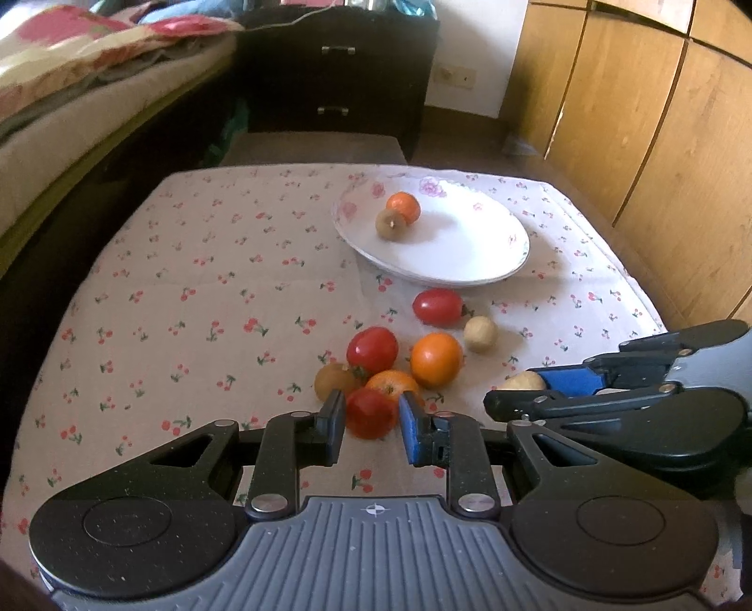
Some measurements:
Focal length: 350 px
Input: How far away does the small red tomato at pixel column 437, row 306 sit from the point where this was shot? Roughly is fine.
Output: 10 inches.
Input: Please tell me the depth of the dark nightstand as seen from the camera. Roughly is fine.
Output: 32 inches.
